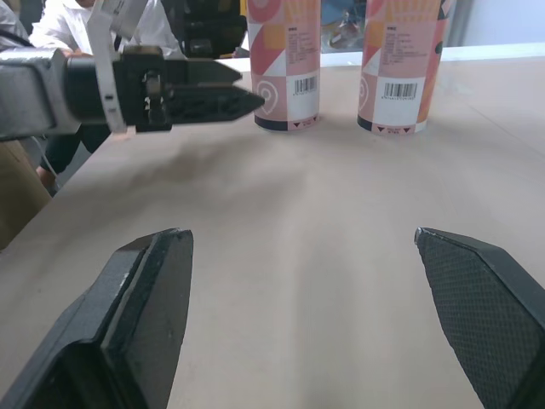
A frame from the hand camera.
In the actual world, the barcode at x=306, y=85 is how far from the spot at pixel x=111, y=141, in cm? Approximately 20.4cm.
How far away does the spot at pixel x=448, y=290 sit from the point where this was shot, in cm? Estimated at 8.5cm.
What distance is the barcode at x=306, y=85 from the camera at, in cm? The camera is 31.2cm from the barcode at x=306, y=85.
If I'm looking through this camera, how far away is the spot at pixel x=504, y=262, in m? It's 0.071m away.
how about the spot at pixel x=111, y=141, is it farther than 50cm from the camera No.
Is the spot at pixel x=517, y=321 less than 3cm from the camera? No.
